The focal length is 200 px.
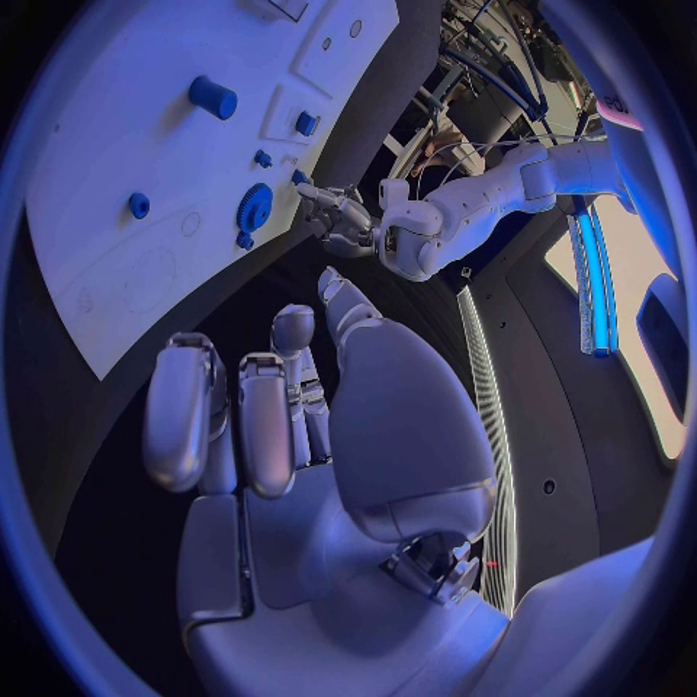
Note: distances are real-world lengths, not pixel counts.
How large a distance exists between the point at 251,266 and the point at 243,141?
0.759 ft

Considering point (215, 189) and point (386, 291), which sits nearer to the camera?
point (215, 189)

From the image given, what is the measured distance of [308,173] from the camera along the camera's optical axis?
0.298 m

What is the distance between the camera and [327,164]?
34.4cm

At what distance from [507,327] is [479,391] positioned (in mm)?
692

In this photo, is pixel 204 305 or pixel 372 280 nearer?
pixel 204 305

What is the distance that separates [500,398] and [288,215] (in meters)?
1.966

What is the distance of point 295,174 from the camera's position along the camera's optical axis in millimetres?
260

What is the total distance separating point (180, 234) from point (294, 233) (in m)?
0.327

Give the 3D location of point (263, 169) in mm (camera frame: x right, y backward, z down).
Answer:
(-99, -196, -180)

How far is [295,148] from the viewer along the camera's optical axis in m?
0.218

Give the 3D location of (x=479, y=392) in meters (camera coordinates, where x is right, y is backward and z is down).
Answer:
(1.358, -1.653, 0.353)

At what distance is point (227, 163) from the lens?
142mm

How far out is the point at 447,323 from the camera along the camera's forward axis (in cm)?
208.2

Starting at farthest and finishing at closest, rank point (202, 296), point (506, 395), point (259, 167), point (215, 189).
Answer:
point (506, 395) > point (202, 296) > point (259, 167) > point (215, 189)

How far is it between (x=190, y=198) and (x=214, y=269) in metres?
0.113

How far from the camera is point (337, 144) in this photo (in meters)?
0.311

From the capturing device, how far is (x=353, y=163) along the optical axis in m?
0.456

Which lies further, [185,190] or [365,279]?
[365,279]

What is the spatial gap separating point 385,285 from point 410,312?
30.2cm

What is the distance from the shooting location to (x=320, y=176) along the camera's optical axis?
354 mm

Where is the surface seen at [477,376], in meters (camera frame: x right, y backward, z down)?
(1.413, -1.783, 0.241)

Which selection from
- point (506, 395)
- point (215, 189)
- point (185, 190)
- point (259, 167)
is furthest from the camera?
point (506, 395)
